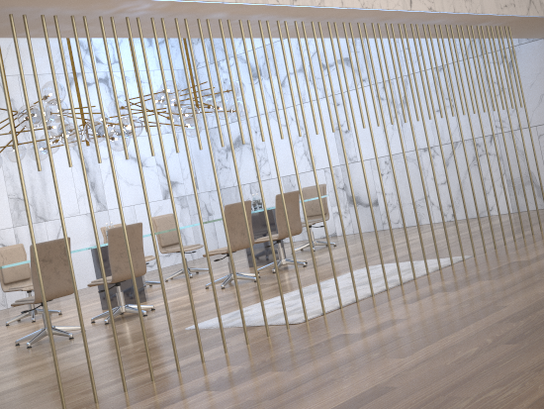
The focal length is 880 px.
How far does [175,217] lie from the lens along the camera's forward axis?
610 cm

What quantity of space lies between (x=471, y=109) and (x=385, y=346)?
9.23m

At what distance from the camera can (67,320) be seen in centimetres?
1037

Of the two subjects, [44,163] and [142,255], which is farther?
[44,163]

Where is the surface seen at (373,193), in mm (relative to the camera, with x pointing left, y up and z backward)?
(-1758, 195, -15508)

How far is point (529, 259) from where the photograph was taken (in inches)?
326

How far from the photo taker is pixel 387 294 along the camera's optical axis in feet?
25.4

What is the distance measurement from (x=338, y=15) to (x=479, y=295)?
2.79 m

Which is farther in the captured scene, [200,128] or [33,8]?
[200,128]

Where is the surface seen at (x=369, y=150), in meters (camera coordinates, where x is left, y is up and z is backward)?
(-1.69, 0.95, -15.43)

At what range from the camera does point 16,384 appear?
6555 millimetres

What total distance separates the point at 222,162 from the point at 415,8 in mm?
9526

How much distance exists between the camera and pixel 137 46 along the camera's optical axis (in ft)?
54.3

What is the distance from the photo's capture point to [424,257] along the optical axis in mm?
8505

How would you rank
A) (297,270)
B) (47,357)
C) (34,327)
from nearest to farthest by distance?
(297,270), (47,357), (34,327)

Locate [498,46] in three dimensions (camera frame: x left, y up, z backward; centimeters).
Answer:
(-346, 244, -1371)

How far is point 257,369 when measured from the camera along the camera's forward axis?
553cm

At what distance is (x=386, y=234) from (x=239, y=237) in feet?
14.0

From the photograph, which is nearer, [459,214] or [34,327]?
[34,327]

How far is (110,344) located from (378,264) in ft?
11.5

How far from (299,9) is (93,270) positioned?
894 cm

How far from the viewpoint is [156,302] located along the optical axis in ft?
34.5

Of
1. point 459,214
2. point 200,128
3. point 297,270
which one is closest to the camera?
point 297,270
